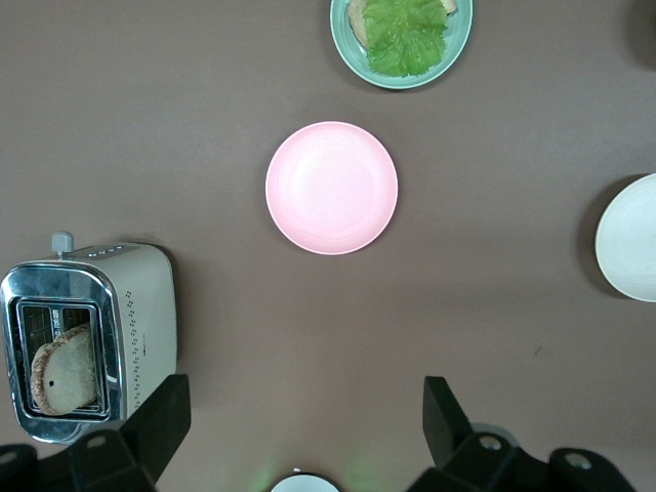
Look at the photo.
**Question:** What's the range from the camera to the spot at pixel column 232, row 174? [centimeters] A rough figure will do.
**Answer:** 63

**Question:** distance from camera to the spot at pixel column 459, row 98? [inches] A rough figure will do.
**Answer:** 23

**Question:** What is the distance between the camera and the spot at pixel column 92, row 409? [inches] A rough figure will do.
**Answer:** 21

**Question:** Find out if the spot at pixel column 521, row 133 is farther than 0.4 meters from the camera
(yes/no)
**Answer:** yes

